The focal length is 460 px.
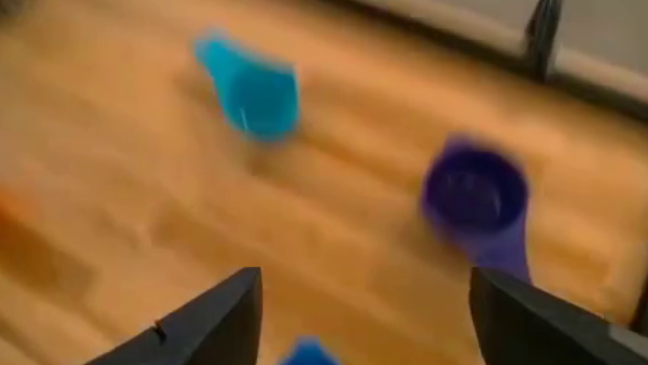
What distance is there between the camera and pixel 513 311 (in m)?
0.08

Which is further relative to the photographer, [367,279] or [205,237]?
[205,237]

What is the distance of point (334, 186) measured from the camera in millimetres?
400

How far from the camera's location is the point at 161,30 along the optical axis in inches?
18.97

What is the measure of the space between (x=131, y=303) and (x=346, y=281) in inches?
7.13

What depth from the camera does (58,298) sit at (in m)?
0.39

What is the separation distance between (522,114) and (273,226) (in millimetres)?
237

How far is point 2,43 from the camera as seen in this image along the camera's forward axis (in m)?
0.50

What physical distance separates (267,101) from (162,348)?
364 millimetres

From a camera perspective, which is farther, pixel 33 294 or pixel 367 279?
pixel 33 294

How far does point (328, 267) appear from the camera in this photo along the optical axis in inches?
14.77

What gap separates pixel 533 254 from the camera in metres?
0.36

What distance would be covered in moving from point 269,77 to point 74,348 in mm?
281

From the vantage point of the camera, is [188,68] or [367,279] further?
[188,68]

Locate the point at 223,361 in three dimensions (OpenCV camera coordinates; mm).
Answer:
(-17, 30, 76)

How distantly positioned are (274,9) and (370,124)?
0.535 ft

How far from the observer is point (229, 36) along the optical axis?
0.47 metres

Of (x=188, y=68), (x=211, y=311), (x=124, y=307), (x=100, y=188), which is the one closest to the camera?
(x=211, y=311)

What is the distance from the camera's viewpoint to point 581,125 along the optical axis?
1.294ft

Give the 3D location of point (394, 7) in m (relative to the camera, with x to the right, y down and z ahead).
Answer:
(0.067, -0.165, 0.444)

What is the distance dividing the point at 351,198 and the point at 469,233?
105mm

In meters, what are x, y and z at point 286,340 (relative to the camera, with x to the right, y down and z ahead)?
(-0.030, 0.124, 0.358)

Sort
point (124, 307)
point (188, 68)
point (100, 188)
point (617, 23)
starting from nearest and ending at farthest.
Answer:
point (124, 307) < point (100, 188) < point (188, 68) < point (617, 23)
